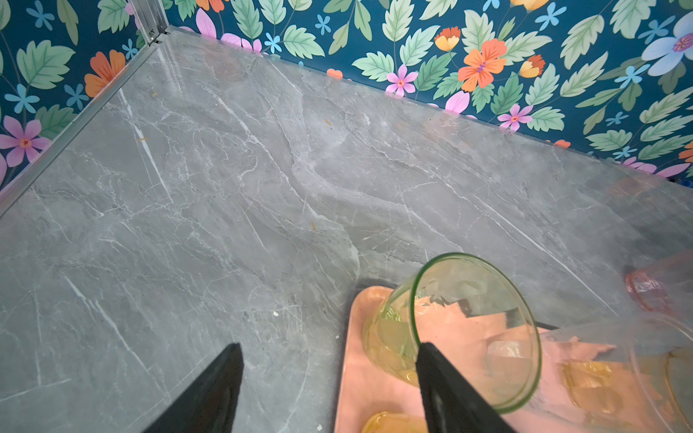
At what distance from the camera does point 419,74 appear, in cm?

It's about 46.3 cm away.

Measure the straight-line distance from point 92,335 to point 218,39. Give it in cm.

Roughly 49.7 cm.

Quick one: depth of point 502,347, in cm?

Looks like 16.0 cm.

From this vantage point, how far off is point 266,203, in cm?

Roughly 31.6 cm.

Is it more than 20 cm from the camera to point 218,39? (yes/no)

Yes.

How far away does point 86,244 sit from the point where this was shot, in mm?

It's roughly 257 mm from the lens.

